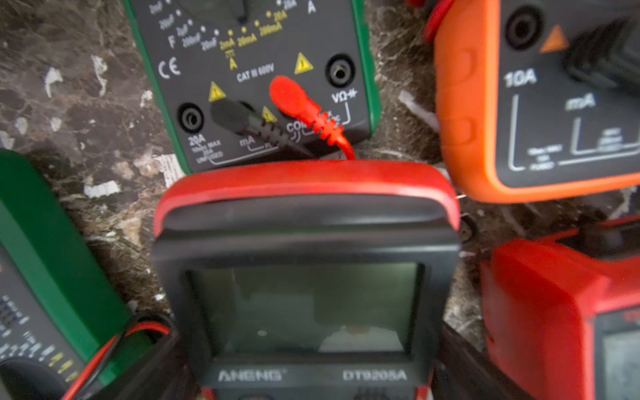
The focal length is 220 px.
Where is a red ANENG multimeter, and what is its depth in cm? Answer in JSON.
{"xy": [305, 256], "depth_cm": 5.4}
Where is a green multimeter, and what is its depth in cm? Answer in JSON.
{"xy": [216, 47], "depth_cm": 7.5}
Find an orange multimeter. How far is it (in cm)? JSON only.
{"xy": [538, 63], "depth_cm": 5.9}
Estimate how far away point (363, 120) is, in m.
0.079
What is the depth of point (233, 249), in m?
0.055
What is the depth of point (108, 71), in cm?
10.3
